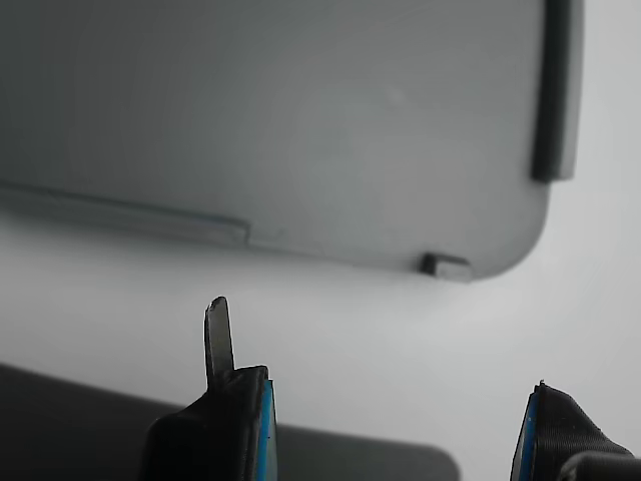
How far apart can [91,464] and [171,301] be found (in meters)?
0.088

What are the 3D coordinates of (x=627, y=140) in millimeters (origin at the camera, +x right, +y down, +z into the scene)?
(143, -56, 301)

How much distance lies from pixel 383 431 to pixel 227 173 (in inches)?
5.17

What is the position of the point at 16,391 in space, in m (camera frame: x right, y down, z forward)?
(-0.147, 0.063, 0.283)

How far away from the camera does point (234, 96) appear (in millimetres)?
245

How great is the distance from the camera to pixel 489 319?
296mm

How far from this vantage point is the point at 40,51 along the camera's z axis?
0.243 m

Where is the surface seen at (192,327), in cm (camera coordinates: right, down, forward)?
(-5.9, 3.0, 28.8)

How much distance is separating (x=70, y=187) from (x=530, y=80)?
0.179 metres

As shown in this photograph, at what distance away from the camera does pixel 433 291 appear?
0.963 feet

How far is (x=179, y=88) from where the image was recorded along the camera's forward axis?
24.4cm

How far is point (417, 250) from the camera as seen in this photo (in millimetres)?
247

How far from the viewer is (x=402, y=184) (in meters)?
0.247

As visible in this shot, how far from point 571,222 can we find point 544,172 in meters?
0.071

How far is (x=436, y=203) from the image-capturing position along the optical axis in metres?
0.247

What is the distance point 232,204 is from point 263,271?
0.161 ft

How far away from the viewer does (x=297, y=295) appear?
0.951ft

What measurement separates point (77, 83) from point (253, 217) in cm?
8.9
